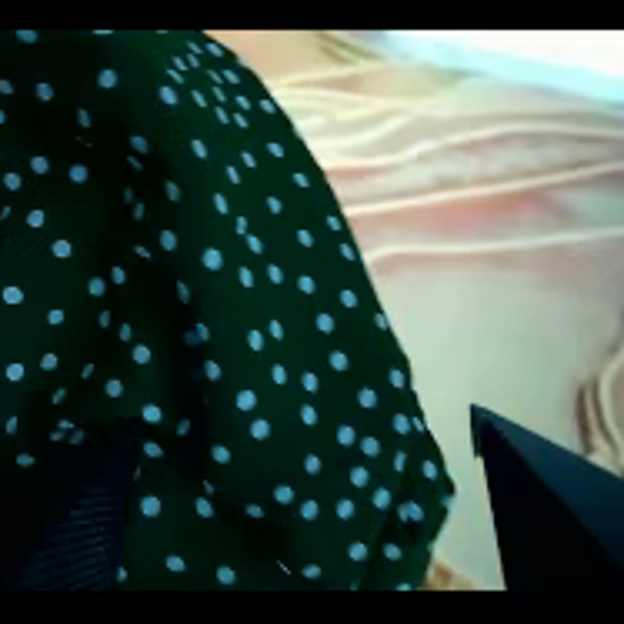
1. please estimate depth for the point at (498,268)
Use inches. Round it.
11 inches.
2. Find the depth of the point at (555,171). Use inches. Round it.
11 inches.
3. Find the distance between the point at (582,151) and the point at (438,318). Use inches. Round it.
3 inches.
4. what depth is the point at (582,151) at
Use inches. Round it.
11 inches.
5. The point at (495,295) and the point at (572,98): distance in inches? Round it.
3 inches.
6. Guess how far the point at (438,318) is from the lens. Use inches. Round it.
11 inches.
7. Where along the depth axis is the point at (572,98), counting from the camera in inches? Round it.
11 inches.
